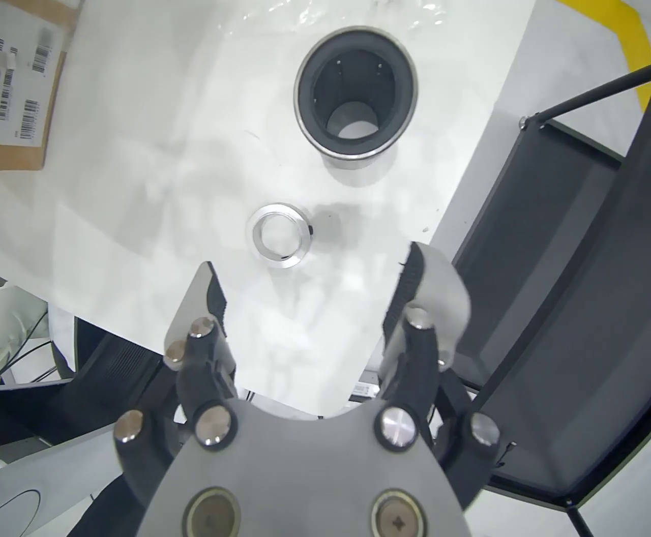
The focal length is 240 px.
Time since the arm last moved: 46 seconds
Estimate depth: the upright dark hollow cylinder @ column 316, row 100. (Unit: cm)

10.6 centimeters

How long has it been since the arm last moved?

The arm last moved 46 seconds ago.

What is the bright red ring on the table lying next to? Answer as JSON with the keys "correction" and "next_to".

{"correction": "The ring is silver, not bright red", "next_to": "the hollow cylinder"}

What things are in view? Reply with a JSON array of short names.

["hollow cylinder", "metal ring", "cardboard box", "white table", "robot gripper", "dark panels", "yellow floor marking"]

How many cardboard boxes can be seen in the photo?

Just one

